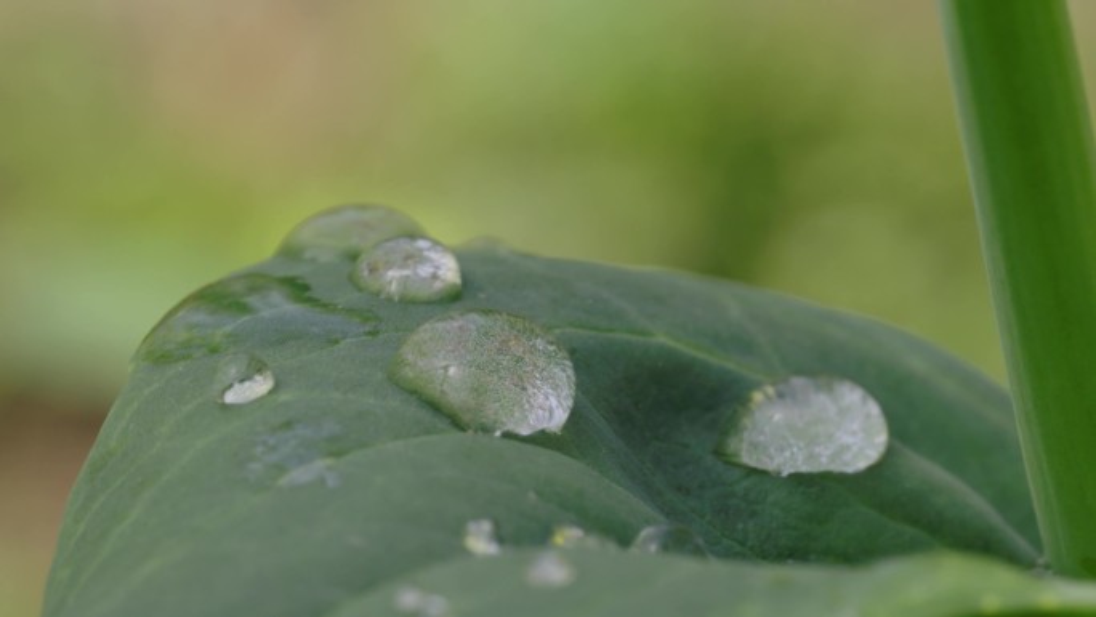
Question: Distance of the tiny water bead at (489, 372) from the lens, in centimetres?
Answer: 7.1 centimetres

